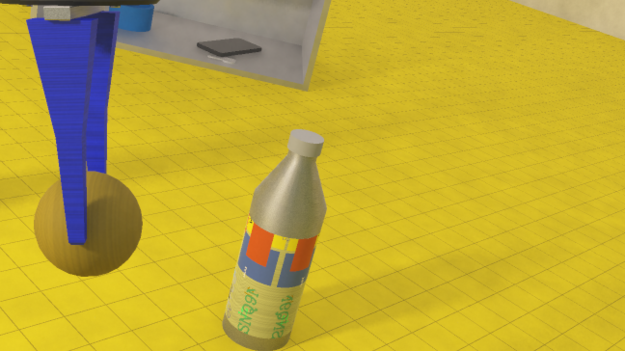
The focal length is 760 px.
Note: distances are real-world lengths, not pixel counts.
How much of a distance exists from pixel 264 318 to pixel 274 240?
3.22 inches

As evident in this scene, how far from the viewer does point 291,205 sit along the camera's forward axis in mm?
658

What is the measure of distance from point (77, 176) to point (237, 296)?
14.40 inches

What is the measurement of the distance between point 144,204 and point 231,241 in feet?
0.396

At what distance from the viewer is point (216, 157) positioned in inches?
43.32

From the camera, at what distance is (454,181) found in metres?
1.252

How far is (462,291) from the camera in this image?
0.921m

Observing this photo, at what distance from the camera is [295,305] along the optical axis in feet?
2.332

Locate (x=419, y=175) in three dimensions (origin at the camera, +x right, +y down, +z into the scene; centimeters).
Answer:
(17.1, -0.1, 124.0)

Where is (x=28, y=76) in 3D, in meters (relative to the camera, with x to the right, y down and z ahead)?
(-0.458, -0.160, 1.207)

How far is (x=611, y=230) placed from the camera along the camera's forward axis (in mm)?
1226

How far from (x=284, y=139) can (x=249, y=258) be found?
22.28 inches

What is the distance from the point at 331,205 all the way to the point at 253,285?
373mm

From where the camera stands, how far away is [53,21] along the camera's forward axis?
1.086 ft

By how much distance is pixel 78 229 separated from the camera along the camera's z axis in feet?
1.206

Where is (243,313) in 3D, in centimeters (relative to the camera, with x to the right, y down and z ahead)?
(-6.4, 12.8, 70.2)

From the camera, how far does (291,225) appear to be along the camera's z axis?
661 mm

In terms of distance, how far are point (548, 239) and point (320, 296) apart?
45.1 cm
